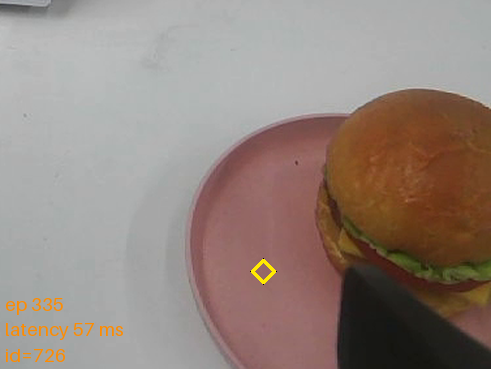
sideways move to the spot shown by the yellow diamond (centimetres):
7 to the right
